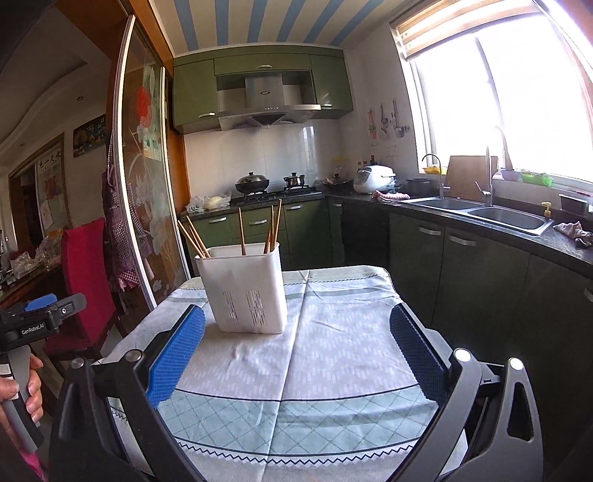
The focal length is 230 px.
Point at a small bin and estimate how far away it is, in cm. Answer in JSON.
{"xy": [244, 288], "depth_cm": 36.8}
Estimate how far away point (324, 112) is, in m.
2.052
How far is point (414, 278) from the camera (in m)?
1.022
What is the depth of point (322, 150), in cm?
242.0
